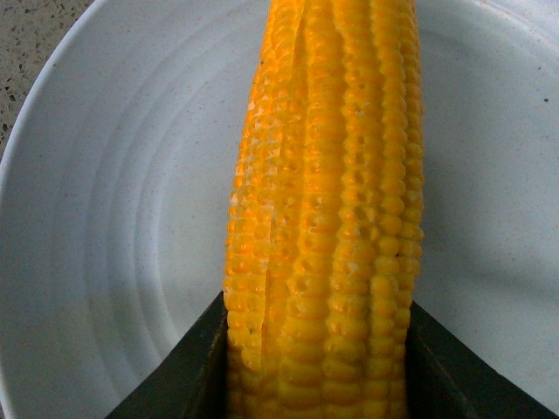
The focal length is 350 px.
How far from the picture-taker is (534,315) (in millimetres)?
113

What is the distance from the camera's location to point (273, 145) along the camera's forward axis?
7.8 cm

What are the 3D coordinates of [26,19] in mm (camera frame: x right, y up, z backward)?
(-105, 80, -143)

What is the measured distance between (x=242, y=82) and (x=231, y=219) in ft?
0.218

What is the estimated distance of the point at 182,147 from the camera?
0.407 ft

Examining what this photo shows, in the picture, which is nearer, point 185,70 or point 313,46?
point 313,46

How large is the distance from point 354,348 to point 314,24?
0.240ft

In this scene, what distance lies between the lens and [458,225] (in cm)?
11.9

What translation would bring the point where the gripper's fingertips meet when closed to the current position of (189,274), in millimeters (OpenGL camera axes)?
(-38, 2, -17)

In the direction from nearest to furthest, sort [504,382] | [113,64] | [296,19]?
[504,382]
[296,19]
[113,64]

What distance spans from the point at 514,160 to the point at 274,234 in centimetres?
10.1

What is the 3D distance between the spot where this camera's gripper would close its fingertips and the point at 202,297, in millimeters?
38

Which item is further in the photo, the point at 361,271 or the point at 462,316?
the point at 462,316

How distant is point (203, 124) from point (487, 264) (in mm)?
110

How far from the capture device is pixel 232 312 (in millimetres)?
75

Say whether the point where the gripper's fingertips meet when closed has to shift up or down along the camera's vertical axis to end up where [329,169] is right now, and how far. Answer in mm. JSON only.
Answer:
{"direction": "up", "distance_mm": 32}

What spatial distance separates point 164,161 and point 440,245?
0.100 m

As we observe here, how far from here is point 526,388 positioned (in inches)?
4.31

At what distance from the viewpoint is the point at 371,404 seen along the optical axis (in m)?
0.067

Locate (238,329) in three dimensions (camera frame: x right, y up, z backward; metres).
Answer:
(-0.009, -0.024, -0.073)

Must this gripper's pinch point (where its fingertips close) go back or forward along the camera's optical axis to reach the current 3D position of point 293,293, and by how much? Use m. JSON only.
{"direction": "back", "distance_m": 0.033}

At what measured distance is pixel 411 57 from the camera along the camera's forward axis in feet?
0.279

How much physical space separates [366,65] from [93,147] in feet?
0.297

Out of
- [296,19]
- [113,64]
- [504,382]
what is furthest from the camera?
[113,64]

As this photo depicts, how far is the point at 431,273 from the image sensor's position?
0.117 metres

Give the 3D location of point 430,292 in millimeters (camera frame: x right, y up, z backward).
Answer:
(50, -26, -116)

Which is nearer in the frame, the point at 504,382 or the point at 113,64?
the point at 504,382
